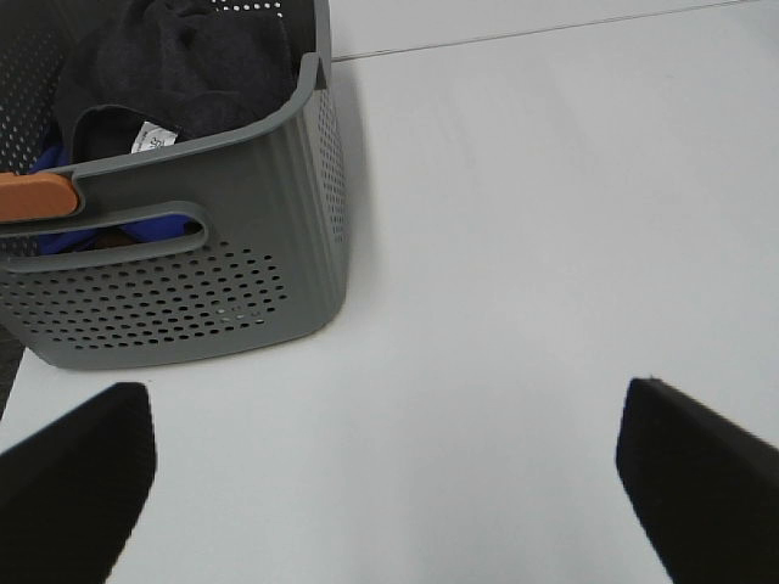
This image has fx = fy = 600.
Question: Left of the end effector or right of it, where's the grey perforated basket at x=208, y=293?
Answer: left

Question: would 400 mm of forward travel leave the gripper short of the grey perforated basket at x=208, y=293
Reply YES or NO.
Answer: NO

